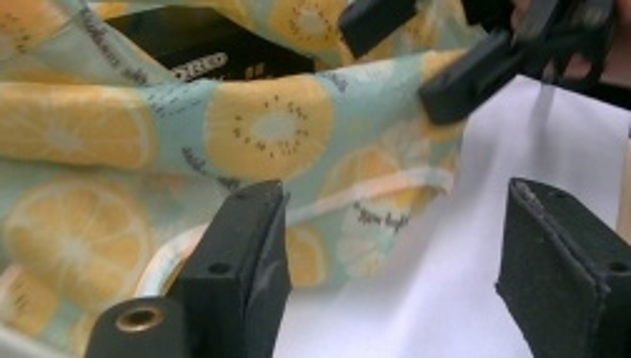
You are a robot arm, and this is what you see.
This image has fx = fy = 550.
farther from viewpoint the orange-slice patterned cloth bag @ column 73, row 98 vs the point at column 554, row 331	orange-slice patterned cloth bag @ column 73, row 98
the orange-slice patterned cloth bag @ column 73, row 98–the point at column 331, row 314 distance (inches)	6
farther from camera (the point at column 577, row 221 vs the point at column 504, row 98)	point at column 504, row 98
depth to the point at column 617, row 36 (inches)	10
measured distance the point at column 617, row 36 to the point at column 504, row 98 (inches)	5
closer to camera (the point at column 331, row 314 vs the point at column 231, row 43)	point at column 331, row 314
line length the point at column 231, row 43 to the point at column 554, row 331 (inches)	11
the point at column 469, row 356–the point at column 577, row 221 distance (inches)	7
